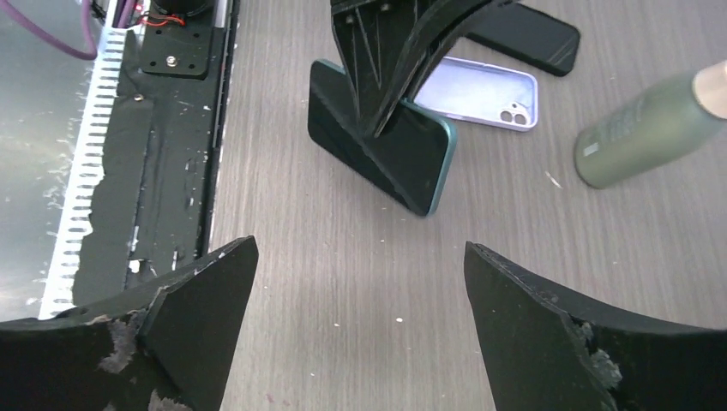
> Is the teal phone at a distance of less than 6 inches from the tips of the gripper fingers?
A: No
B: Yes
B
